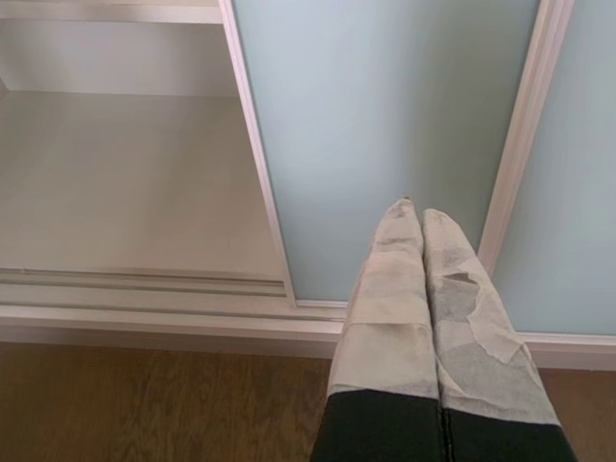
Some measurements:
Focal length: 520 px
the spot at pixel x=318, y=345 depth (from camera) - 85.5 centimeters
the spot at pixel x=570, y=179 camera depth - 52.4 centimeters
depth reading for the spot at pixel x=40, y=195 - 108.8 centimeters
larger camera distance the spot at pixel x=179, y=37 or the spot at pixel x=238, y=442 - the spot at pixel x=179, y=37
the spot at pixel x=1, y=88 distance from viewpoint - 132.1 centimeters
the spot at pixel x=512, y=235 depth estimate - 60.4 centimeters
